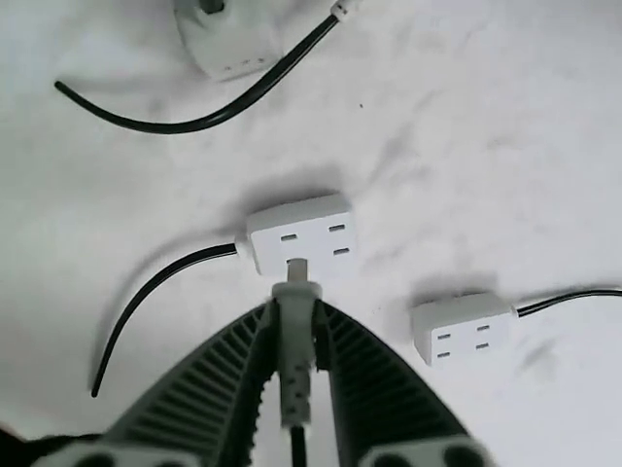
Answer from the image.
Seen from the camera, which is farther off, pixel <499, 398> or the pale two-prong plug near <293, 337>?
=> pixel <499, 398>
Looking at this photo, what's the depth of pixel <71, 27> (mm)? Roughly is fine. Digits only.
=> 169
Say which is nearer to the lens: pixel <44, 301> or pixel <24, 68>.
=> pixel <24, 68>
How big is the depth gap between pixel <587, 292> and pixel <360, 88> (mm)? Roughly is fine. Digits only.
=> 57
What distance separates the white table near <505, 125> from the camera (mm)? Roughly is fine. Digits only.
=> 196
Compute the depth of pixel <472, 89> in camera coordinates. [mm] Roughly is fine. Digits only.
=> 187
